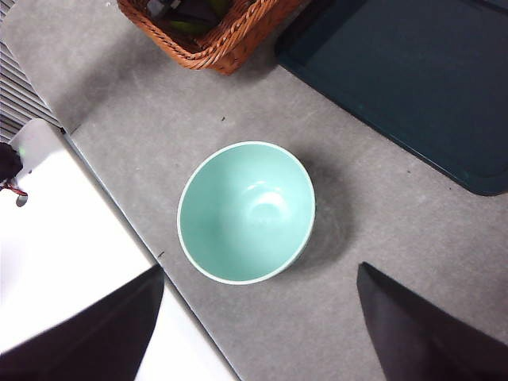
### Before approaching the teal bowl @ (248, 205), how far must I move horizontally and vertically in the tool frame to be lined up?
0.013 metres left, 0.071 metres down

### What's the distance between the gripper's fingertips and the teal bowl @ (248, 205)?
around 0.231 metres

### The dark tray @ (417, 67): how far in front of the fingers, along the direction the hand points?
around 0.253 metres

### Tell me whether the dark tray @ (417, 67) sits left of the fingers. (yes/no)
no

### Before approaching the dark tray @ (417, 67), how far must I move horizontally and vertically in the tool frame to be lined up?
0.147 metres right, 0.056 metres up

